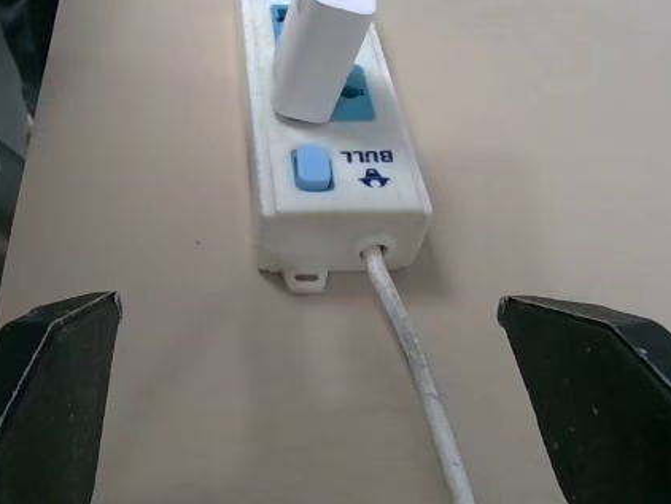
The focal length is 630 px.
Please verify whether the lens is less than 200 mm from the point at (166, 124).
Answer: Nope.
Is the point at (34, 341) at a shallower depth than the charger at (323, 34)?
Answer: Yep.
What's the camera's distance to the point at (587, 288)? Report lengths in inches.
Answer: 9.9
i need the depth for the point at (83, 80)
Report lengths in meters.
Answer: 0.271
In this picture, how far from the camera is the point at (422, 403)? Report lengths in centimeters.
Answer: 20.5
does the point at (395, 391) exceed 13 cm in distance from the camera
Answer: Yep.
